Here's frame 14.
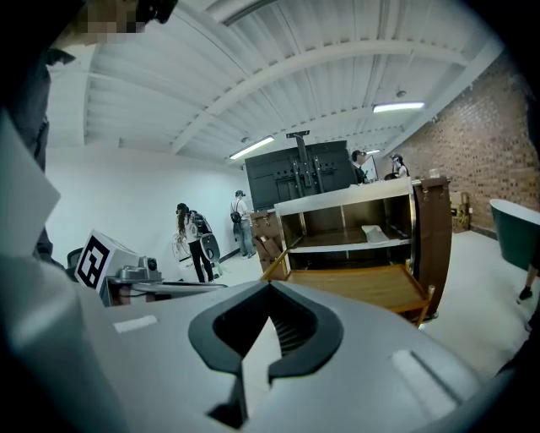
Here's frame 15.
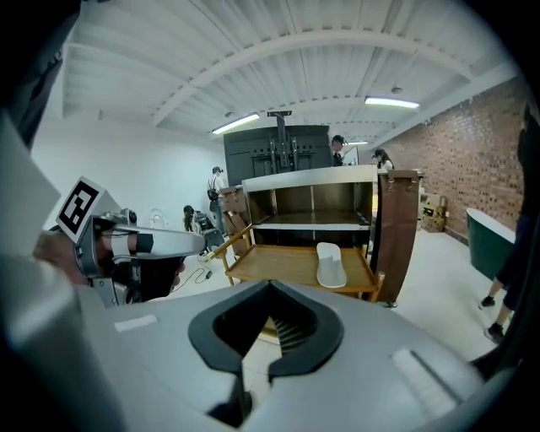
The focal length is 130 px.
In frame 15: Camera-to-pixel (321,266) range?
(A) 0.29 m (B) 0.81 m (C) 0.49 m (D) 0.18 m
C
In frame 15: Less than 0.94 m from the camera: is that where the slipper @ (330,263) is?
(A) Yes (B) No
A
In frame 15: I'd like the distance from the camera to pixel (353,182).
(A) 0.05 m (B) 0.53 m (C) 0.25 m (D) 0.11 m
B
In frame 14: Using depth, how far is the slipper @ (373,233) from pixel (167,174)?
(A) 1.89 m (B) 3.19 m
B
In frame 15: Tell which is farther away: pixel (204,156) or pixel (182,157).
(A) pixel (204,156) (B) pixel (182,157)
A
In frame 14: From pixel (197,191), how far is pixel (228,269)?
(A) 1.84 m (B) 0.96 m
A
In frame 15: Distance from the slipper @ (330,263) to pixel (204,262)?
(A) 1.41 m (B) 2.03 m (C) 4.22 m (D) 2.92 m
B
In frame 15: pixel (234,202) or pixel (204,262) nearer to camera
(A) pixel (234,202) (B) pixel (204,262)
A
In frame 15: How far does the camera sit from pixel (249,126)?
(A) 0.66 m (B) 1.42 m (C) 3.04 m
C
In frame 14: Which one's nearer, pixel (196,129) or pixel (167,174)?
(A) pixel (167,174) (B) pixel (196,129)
B
